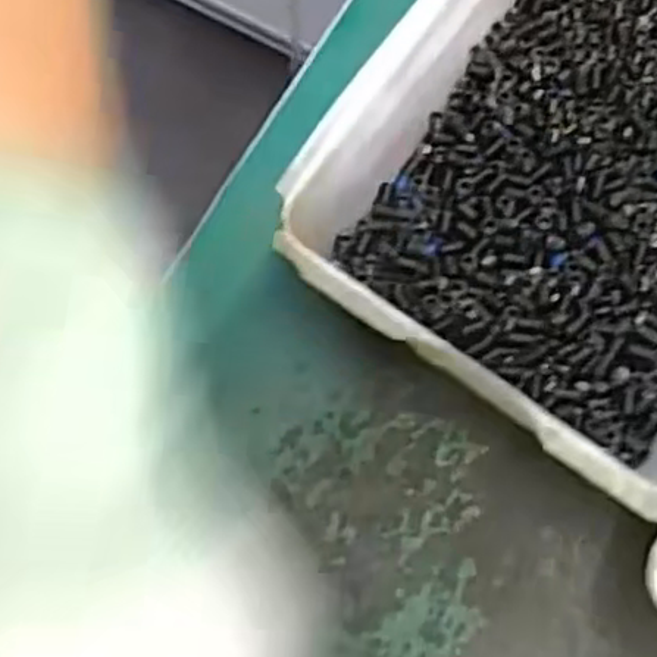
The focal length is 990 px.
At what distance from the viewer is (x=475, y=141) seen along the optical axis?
326mm

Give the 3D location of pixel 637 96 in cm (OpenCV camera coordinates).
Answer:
(10.6, -8.0, 32.7)

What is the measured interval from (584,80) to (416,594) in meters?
0.175

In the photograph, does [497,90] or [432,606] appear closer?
[432,606]

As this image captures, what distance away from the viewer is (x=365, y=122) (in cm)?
29.0

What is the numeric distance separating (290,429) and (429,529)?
51mm

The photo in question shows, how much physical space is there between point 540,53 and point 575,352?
0.105 m

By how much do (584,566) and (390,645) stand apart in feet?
0.198

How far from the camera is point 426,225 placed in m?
0.318

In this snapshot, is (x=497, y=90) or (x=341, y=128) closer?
(x=341, y=128)

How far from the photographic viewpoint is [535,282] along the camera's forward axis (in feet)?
1.014

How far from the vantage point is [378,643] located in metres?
0.292

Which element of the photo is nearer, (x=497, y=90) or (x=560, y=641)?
(x=560, y=641)

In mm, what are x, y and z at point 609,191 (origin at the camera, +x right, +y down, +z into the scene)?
(93, -45, 318)

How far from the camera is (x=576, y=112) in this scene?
323 mm

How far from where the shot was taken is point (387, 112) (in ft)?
0.973

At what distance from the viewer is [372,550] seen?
11.79 inches

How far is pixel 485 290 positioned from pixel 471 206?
0.030 metres

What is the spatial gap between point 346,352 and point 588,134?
109mm

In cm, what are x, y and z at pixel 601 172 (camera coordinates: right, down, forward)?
(9.1, -5.1, 31.9)

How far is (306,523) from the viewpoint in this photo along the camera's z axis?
302 mm
